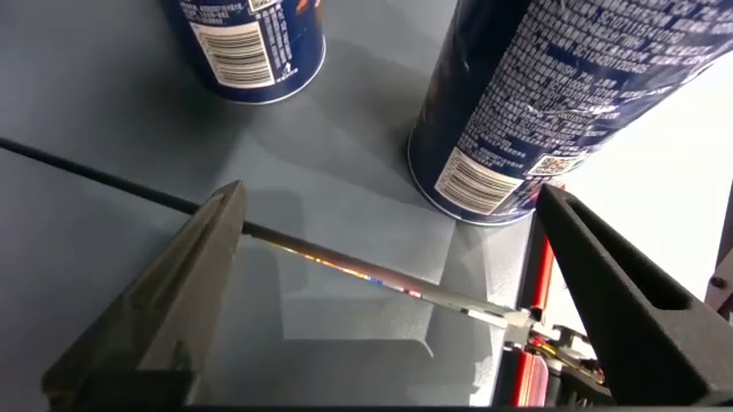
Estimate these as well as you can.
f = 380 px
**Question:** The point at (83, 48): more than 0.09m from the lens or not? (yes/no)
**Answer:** yes

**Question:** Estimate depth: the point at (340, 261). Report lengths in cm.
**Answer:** 16.1

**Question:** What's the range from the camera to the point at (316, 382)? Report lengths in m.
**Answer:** 0.144

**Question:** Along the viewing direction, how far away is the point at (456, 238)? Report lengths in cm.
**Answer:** 16.4

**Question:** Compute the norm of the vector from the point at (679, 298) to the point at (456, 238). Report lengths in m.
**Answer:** 0.087

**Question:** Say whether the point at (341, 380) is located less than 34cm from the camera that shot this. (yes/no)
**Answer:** yes

